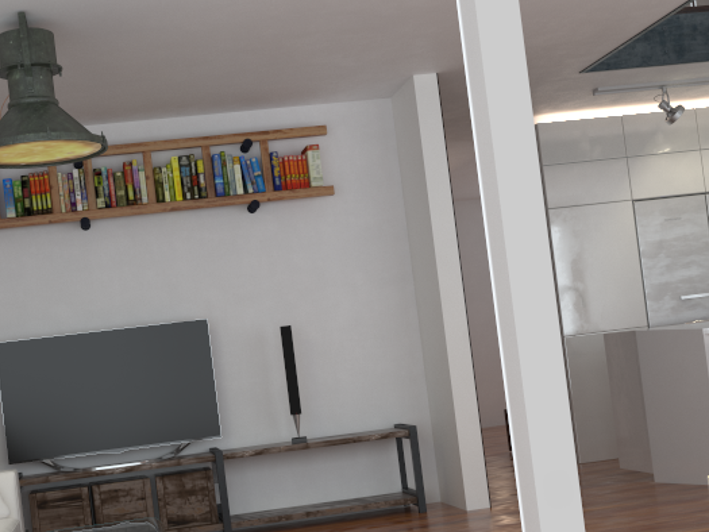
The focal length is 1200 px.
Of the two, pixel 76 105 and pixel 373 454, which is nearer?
pixel 76 105

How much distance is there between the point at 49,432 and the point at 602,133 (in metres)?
4.53

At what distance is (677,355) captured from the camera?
22.8 ft

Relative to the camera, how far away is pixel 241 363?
716 cm

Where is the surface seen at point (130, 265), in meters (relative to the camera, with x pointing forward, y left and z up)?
(7.09, 1.34, 0.01)

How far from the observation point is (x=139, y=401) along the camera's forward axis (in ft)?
22.4

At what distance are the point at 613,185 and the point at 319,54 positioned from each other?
10.9 ft

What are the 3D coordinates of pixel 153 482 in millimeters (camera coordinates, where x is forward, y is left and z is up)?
(6982, 1193, -1286)

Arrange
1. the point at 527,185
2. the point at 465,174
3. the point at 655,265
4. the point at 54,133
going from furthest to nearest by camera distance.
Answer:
the point at 465,174 > the point at 655,265 > the point at 54,133 > the point at 527,185

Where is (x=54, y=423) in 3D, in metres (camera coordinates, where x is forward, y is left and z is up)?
(6.71, 1.72, -0.90)

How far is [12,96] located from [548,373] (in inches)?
128

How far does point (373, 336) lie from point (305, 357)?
0.44 m

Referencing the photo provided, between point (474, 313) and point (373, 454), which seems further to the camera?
point (474, 313)

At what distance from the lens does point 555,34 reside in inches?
256

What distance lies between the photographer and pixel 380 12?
5630mm

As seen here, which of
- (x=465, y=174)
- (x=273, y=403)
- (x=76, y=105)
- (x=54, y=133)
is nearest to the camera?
(x=54, y=133)

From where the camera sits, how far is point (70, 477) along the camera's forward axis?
6.56 meters

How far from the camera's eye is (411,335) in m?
7.39

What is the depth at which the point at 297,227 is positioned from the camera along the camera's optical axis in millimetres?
7316

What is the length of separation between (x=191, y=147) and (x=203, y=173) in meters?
0.18

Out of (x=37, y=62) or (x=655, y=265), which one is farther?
(x=655, y=265)

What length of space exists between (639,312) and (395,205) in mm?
2323

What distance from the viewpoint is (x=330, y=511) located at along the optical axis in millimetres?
6838
